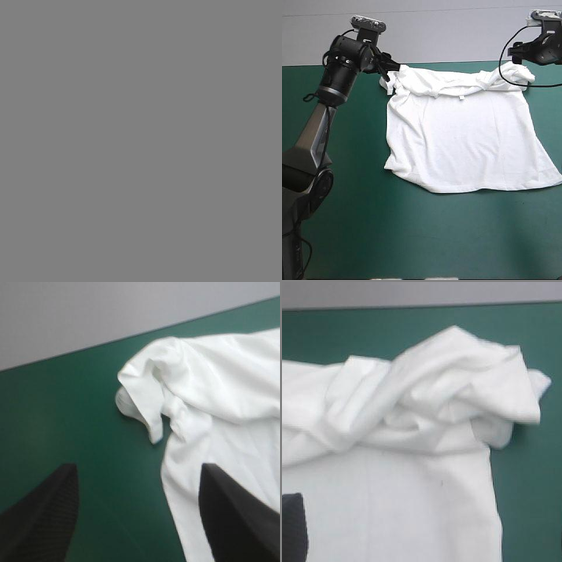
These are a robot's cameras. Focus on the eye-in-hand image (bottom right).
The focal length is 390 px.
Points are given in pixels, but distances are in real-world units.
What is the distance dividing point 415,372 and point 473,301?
5.24 inches

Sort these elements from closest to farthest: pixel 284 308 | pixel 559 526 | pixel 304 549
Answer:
1. pixel 304 549
2. pixel 559 526
3. pixel 284 308

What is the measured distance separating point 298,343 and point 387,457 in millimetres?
159

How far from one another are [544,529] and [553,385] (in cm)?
13.6

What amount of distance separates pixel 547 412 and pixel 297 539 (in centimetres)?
29.9

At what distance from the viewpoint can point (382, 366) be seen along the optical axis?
1.238ft

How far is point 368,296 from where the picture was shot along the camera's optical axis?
1.404 feet

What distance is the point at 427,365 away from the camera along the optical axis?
0.336 m

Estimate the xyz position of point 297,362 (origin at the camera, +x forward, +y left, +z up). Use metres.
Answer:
(0.397, 0.126, 0.060)

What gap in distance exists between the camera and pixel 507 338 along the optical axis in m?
0.397

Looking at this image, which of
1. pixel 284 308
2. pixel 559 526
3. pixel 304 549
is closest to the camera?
pixel 304 549

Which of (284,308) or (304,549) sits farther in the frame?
(284,308)

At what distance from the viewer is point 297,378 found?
386 mm

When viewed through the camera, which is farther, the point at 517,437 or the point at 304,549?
the point at 517,437

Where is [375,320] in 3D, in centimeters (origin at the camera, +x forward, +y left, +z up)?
(41.6, 5.0, 10.8)

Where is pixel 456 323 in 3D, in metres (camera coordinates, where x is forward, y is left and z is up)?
(0.407, -0.036, 0.104)

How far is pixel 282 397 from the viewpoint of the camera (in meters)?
0.376

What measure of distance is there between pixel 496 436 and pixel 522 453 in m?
0.028

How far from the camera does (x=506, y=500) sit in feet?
1.127

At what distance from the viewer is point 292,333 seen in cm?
41.7

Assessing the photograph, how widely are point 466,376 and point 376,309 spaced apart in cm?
14.4

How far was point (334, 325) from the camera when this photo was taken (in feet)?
1.369

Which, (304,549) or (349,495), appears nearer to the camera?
(304,549)
